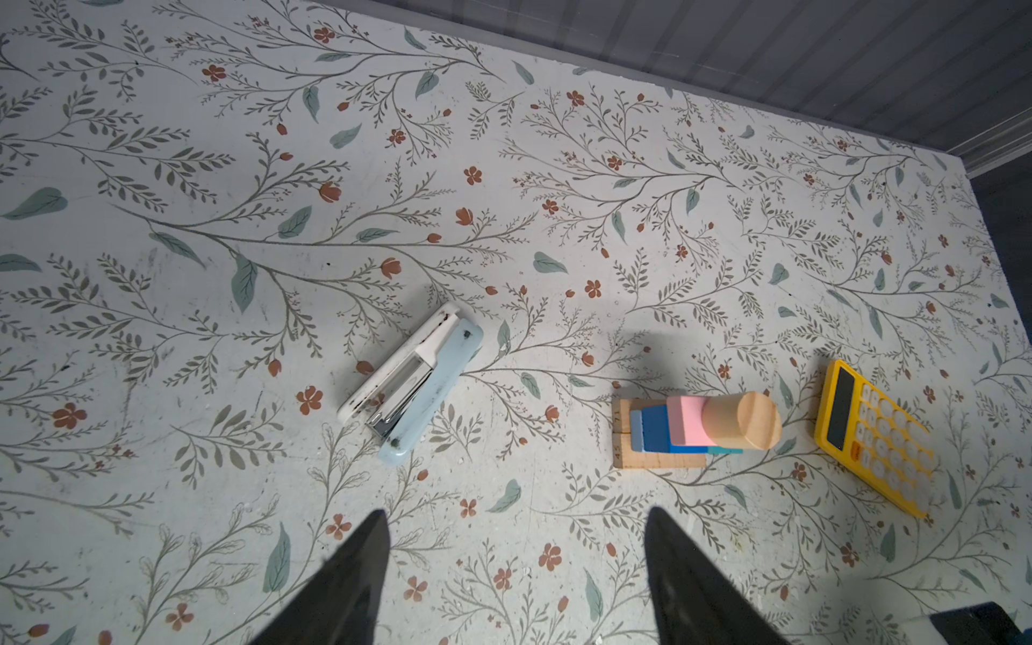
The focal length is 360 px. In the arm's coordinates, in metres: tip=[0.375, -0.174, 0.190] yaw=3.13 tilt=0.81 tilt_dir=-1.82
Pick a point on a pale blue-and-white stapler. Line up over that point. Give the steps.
Pale blue-and-white stapler: at (410, 382)
Going straight down, the gripper lands at: (453, 480)
Gap right in the image ≈ -0.034 m
Gap up in the image ≈ 0.060 m
Image right, in the arm's axes = (cos(yaw), sin(yaw)) = (cos(3.13), sin(3.13)) = (-1.000, 0.012)
Image up, in the arm's axes = (-sin(yaw), cos(yaw)) = (-0.012, -1.000)
Move = gap right × image right + gap up × image up = -0.034 × (-1.000, 0.012) + 0.060 × (-0.012, -1.000) = (0.033, -0.060) m
New position = tip + move = (0.375, -0.174) + (0.033, -0.060) = (0.408, -0.234) m
Distance to move = √(0.033² + (-0.060)²) = 0.068 m
Lined up before moving (within 0.02 m)? 0.068 ≥ 0.02, so no
